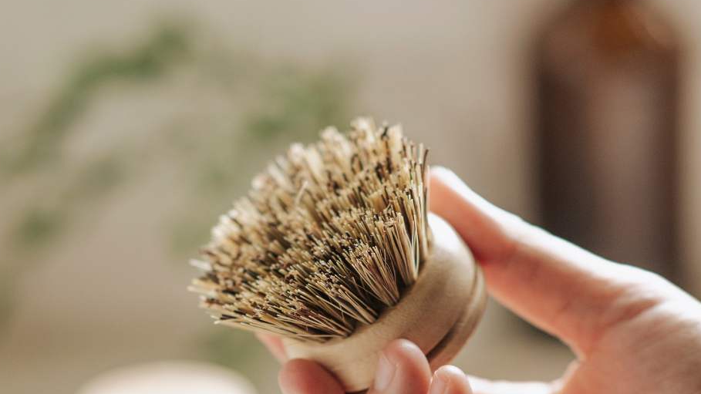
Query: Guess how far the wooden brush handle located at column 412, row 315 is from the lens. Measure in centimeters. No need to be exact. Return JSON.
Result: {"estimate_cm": 36}
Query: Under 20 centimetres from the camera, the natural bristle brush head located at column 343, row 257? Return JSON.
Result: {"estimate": false}
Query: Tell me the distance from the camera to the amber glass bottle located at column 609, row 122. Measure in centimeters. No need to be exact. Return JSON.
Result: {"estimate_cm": 76}
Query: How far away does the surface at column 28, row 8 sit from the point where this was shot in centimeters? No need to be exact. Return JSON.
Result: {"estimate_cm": 80}
